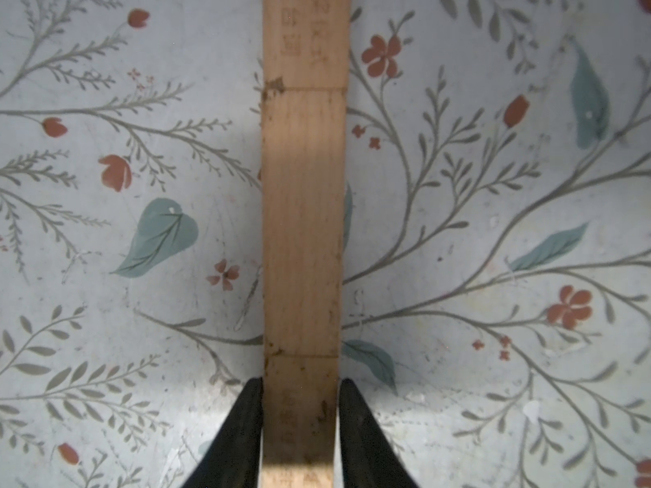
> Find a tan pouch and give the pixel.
Tan pouch not found
> Do you see a plank anywhere? True or false?
True
